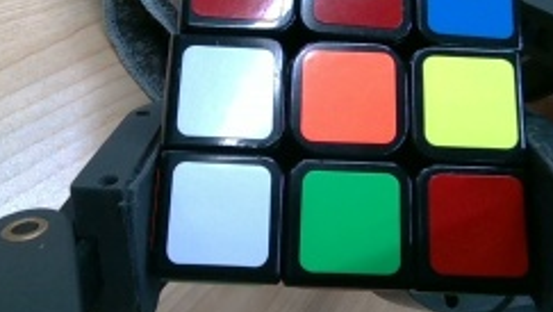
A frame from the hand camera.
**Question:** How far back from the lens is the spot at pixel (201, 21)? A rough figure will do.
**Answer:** 0.09 m.

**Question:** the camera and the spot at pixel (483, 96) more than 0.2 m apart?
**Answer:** No.

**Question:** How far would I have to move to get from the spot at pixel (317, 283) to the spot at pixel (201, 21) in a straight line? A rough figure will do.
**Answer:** 0.05 m.

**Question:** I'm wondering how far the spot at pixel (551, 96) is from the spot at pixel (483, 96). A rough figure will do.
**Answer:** 0.10 m.

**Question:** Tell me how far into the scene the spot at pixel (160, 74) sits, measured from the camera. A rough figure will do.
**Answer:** 0.22 m.

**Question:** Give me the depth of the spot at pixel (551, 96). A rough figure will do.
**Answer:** 0.17 m.

